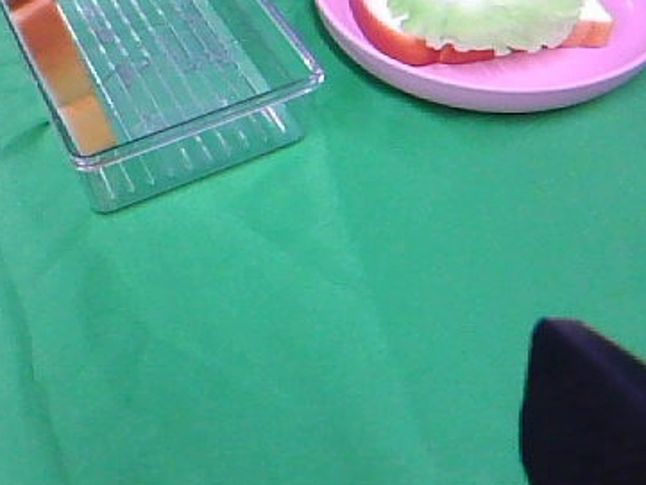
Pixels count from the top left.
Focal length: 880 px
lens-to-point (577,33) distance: 20.1 in.
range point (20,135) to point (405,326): 9.0 in.
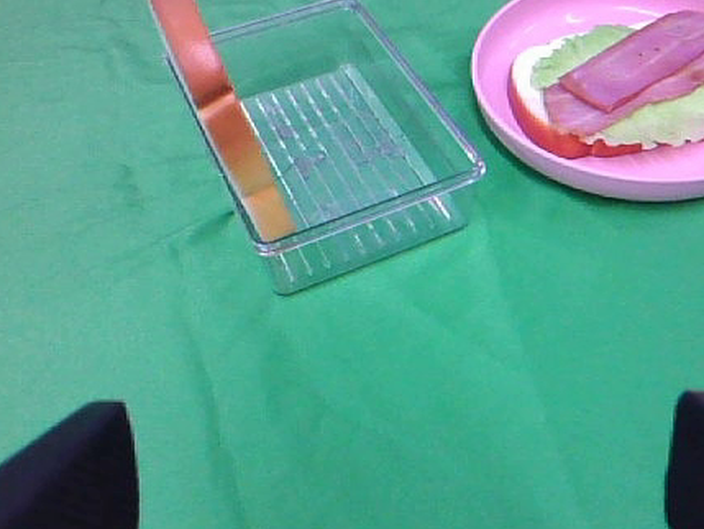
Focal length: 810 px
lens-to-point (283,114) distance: 21.5 in.
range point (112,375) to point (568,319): 9.4 in.
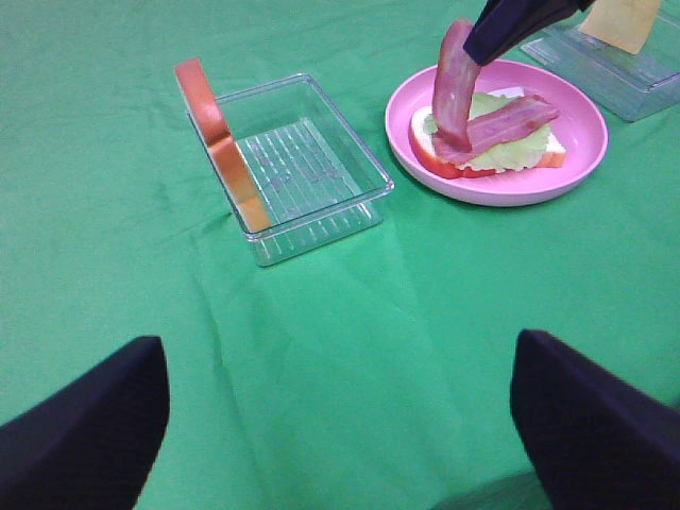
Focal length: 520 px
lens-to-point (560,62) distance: 24.1 in.
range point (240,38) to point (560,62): 15.6 in.
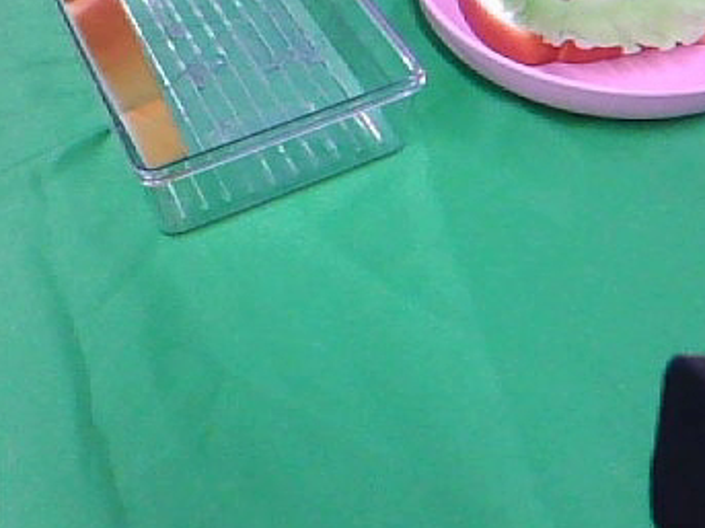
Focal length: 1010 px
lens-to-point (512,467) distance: 15.1 in.
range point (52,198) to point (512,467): 9.1 in.
